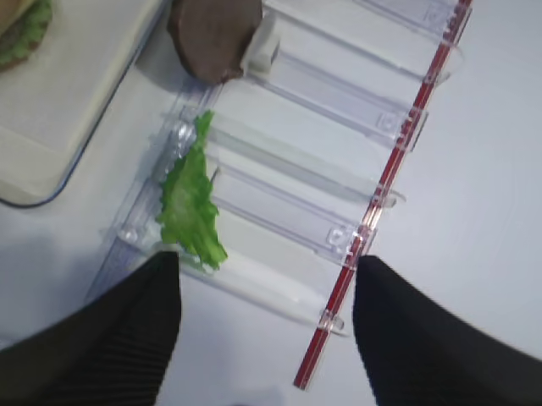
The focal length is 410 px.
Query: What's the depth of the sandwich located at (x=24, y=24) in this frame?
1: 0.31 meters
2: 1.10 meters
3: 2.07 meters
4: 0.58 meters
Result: 1: 0.31 meters
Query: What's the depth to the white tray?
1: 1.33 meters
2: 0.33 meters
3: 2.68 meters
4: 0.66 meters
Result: 2: 0.33 meters
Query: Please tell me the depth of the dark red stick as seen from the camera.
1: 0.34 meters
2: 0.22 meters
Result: 1: 0.34 meters
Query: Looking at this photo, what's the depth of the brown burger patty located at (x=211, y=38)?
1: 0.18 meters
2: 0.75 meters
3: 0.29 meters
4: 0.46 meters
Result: 3: 0.29 meters
